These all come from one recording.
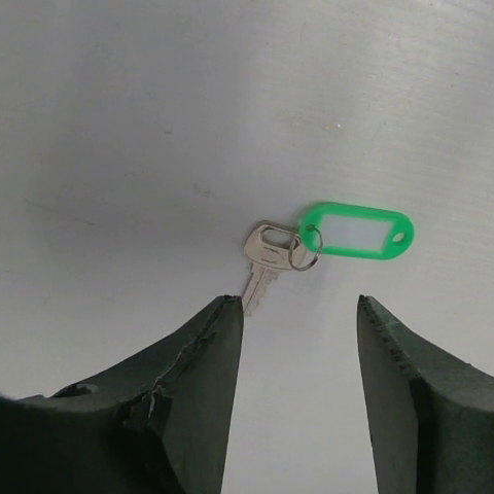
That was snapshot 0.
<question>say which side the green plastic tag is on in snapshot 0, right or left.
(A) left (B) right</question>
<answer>B</answer>
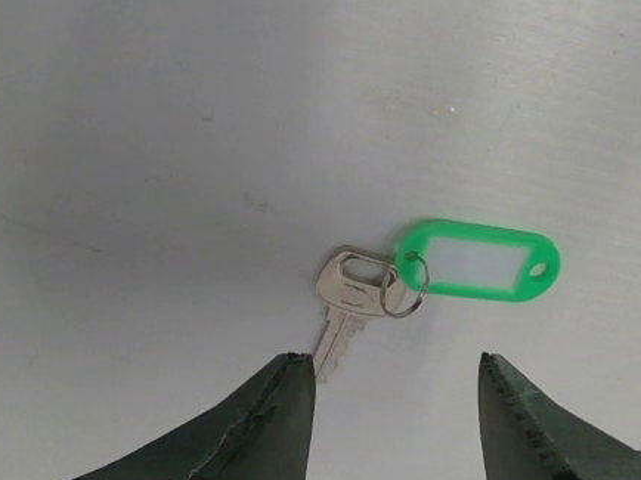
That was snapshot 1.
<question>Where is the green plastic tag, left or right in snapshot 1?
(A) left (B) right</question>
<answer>B</answer>
